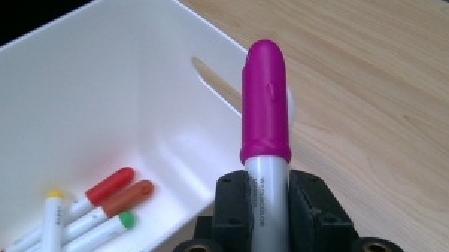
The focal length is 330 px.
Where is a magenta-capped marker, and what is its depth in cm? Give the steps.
Location: (264, 111)
Endpoints: (242, 102), (287, 102)
Apparent size = 287 - 242 = 45 px
Real size ≈ 1.6 cm
Distance = focal length * real size / apparent size = 330 * 1.6 / 45 = 11.7 cm
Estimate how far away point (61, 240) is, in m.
0.28
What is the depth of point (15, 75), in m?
0.22
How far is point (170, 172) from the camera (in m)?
0.31
